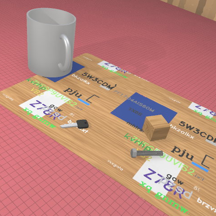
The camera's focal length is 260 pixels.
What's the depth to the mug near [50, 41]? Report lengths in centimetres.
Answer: About 47.8 cm.
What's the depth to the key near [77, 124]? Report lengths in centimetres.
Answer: About 42.1 cm.
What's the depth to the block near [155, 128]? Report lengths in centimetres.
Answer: About 40.4 cm.
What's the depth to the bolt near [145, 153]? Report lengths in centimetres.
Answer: About 38.7 cm.
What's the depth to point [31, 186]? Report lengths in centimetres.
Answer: About 32.3 cm.
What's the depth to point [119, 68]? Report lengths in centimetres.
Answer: About 60.0 cm.
